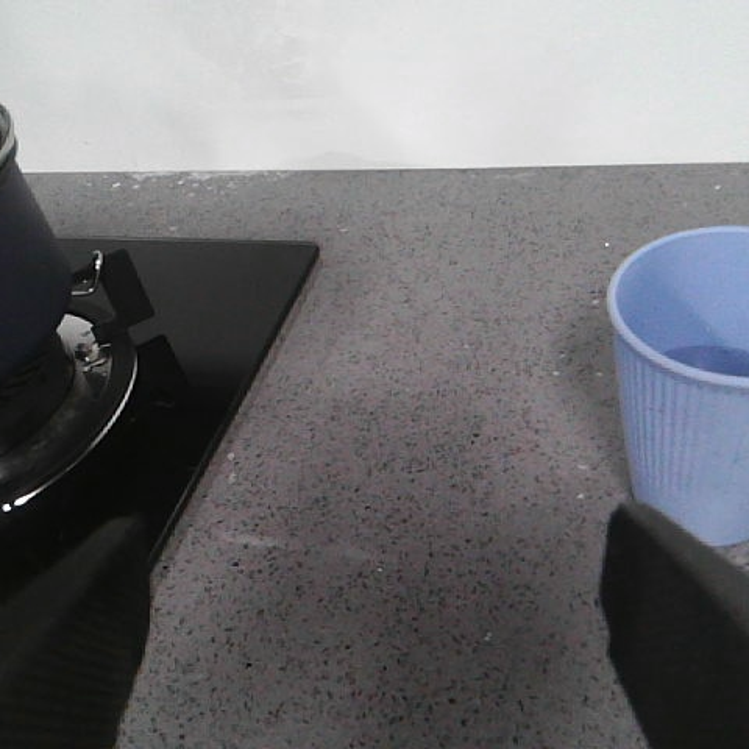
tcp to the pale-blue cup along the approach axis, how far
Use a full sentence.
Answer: In the gripper's forward direction, the gap from the tips to the pale-blue cup measures 16.3 cm.
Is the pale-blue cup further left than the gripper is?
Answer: no
